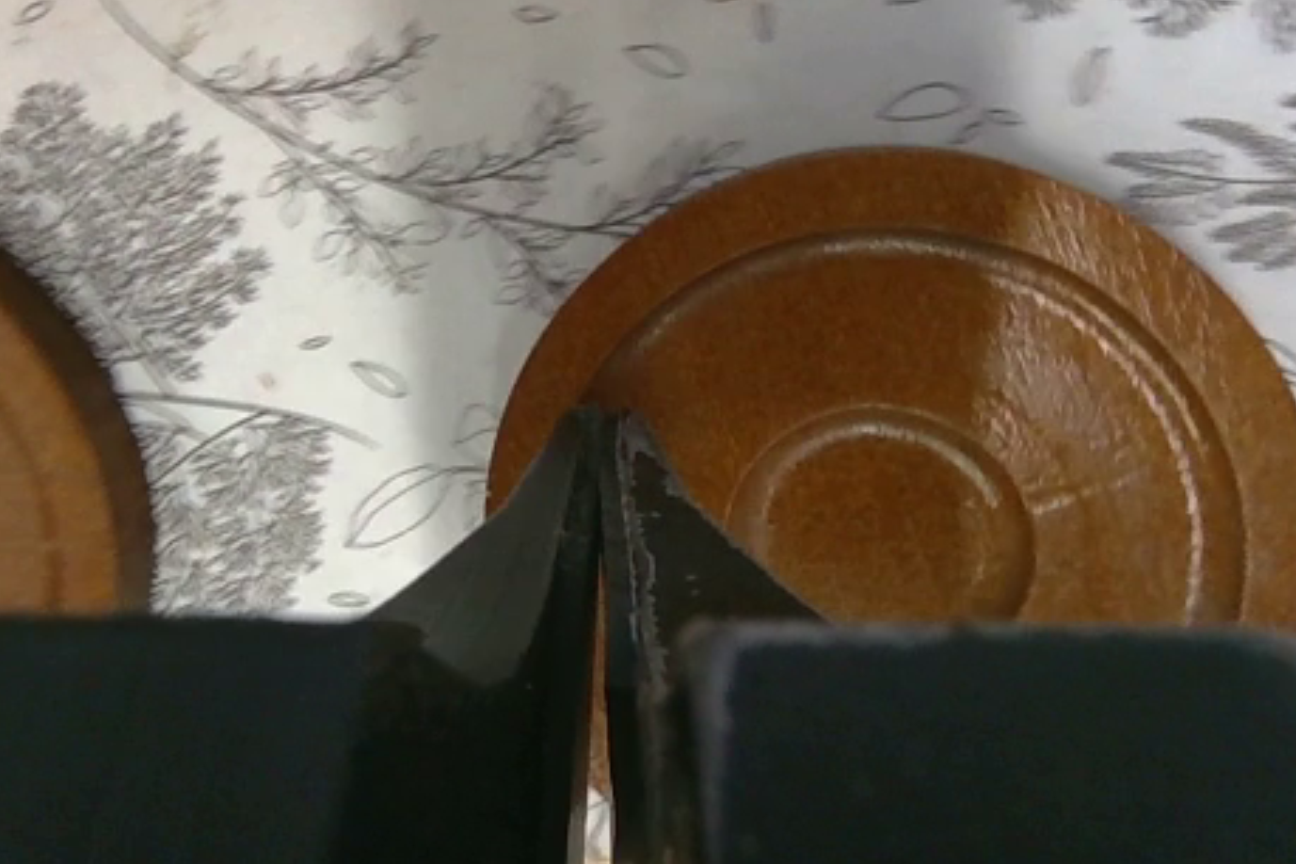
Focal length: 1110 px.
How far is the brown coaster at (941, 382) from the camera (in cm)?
14.2
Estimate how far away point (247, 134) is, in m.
0.161
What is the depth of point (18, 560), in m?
0.170
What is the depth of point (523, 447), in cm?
15.5
